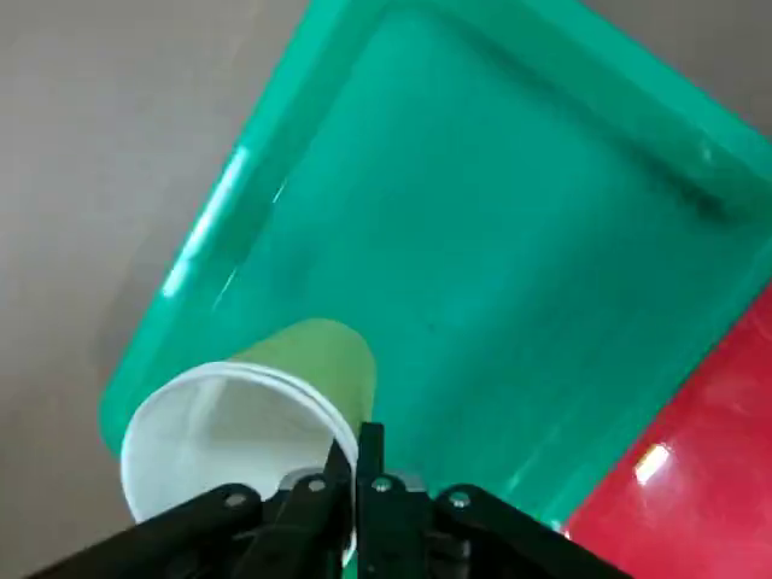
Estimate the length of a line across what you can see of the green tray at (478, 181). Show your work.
Actual size ≈ 24.8 cm
Edges: (227, 164), (668, 399)
Size in the image = √((668 − 227)² + (399 − 164)²) = 500 px
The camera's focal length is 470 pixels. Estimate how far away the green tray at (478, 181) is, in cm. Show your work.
Distance from the camera = focal length × actual size / size in the image = 470 × 24.8 / 500 = 23.3 cm
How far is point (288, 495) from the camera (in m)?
0.106
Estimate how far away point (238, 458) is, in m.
0.169
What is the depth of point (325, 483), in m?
0.111
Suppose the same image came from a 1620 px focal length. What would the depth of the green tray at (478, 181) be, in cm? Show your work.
Distance from the camera = focal length × actual size / size in the image = 1620 × 24.8 / 500 = 80.4 cm
